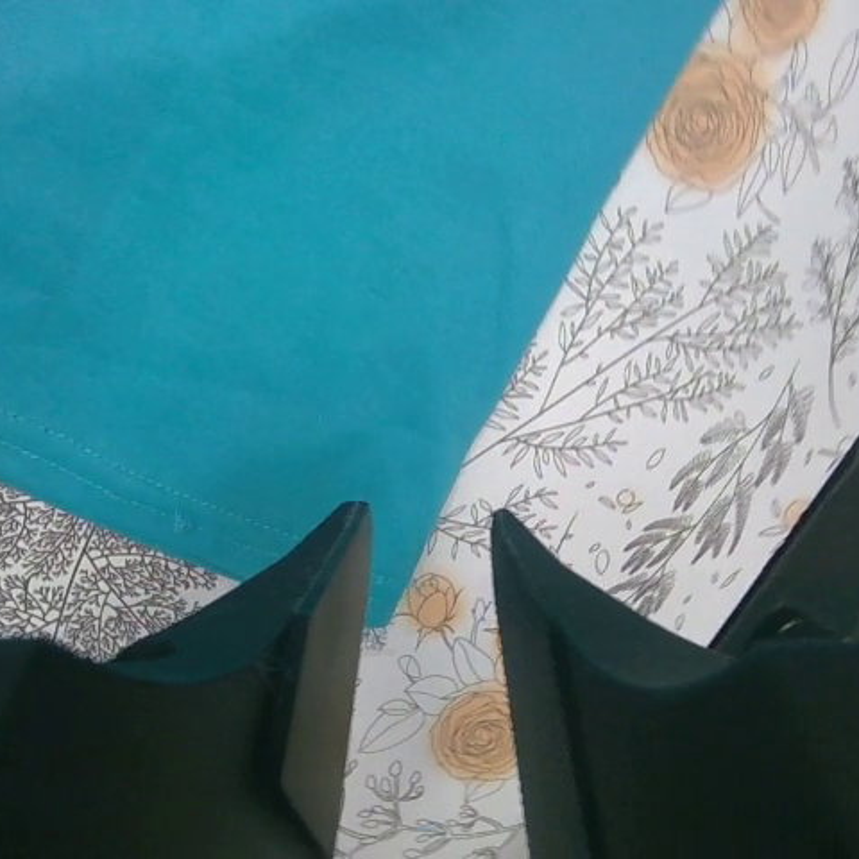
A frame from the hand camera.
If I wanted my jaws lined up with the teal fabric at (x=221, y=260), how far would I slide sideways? 6 cm to the left
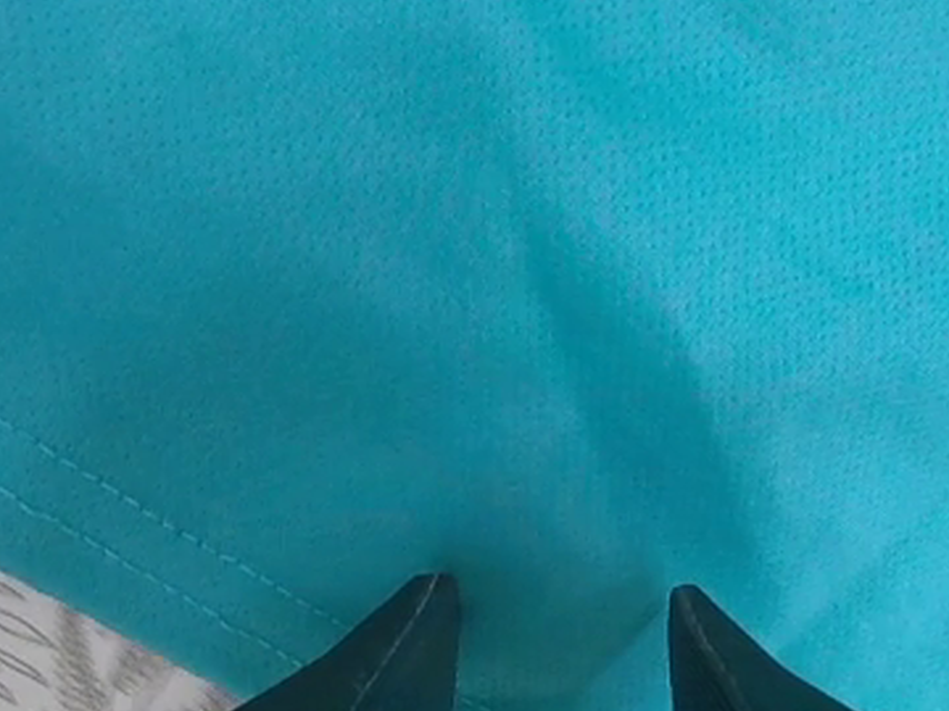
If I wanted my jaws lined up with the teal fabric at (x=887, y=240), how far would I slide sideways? 5 cm to the right
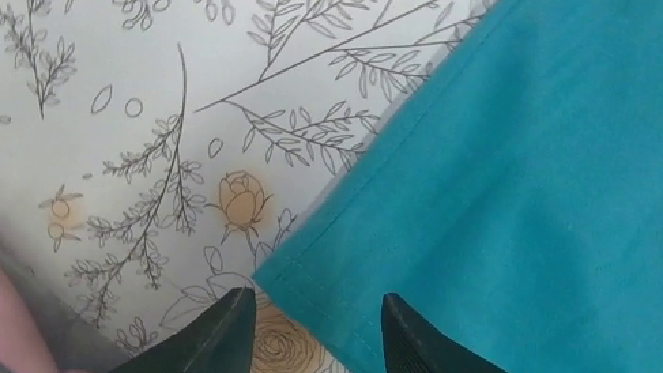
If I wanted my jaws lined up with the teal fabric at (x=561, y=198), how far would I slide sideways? 8 cm to the right
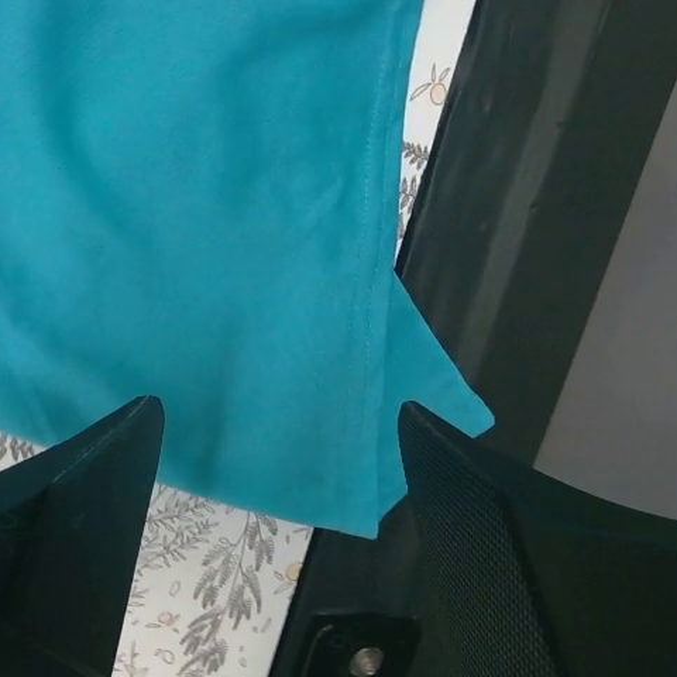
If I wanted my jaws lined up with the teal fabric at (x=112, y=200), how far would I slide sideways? 6 cm to the left
